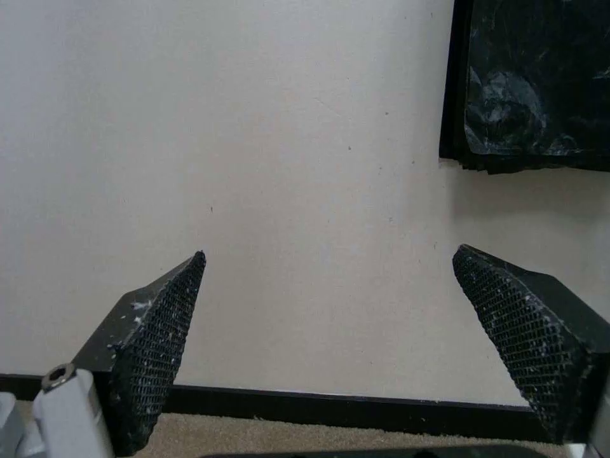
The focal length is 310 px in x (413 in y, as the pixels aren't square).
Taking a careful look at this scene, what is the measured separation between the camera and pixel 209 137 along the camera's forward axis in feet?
1.843

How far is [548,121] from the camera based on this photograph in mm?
416

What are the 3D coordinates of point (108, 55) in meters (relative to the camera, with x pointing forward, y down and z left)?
(0.555, -0.241, 0.354)

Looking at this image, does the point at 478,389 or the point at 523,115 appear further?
the point at 478,389

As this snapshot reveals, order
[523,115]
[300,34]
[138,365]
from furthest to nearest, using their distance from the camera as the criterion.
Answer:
[300,34] → [523,115] → [138,365]

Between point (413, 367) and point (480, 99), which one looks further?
point (413, 367)

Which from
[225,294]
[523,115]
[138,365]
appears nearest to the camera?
[138,365]

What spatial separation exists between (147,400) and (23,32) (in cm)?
74.1

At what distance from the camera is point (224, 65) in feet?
1.748

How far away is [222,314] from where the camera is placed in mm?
629

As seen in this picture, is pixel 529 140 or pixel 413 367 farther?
pixel 413 367

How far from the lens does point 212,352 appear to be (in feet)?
2.131

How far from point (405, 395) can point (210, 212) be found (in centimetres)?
46.7

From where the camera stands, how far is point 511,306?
0.095 m

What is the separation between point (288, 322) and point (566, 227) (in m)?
0.499

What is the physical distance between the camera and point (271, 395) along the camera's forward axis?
64.8 centimetres

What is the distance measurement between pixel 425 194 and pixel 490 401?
333 millimetres

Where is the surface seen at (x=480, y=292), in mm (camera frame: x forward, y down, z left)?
(111, 16, -64)

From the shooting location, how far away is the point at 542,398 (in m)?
0.085

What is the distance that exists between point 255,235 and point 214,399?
299mm

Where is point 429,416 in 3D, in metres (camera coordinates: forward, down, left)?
(0.604, 0.271, -0.247)

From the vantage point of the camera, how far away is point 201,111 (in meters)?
0.554

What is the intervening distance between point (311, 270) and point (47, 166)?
55.0 cm
